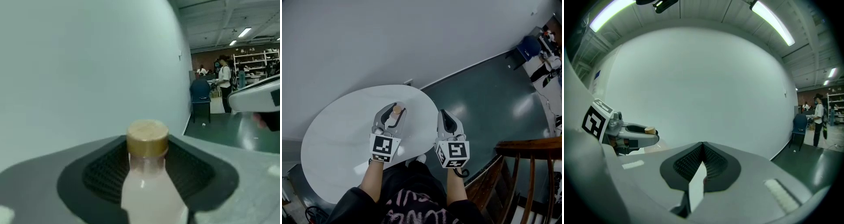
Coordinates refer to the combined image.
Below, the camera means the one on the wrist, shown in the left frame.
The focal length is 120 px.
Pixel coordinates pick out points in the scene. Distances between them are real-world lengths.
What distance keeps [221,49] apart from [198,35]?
1068mm

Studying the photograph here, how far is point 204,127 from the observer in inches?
77.34

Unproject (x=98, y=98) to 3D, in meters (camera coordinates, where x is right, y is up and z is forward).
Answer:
(-0.157, 0.046, 0.457)

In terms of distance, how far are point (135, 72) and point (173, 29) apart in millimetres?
1271

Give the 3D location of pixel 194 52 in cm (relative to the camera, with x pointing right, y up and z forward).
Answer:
(183.6, 187.7, 352.4)

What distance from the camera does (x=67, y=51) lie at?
0.32 meters

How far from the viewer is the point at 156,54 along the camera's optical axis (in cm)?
91.1

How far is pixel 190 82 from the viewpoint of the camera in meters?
2.40

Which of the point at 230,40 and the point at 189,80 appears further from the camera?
the point at 230,40

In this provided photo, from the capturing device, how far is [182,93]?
179.1 cm

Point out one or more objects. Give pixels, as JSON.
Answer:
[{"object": "small container", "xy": [149, 199]}]

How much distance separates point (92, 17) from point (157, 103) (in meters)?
0.72

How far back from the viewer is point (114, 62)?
0.51 m

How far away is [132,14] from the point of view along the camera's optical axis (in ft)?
1.94

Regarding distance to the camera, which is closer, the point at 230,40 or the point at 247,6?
the point at 247,6

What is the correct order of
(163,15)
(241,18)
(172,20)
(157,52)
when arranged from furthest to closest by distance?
(241,18), (172,20), (163,15), (157,52)

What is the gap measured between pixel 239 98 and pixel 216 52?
170.63 inches

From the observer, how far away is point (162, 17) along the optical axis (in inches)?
40.83
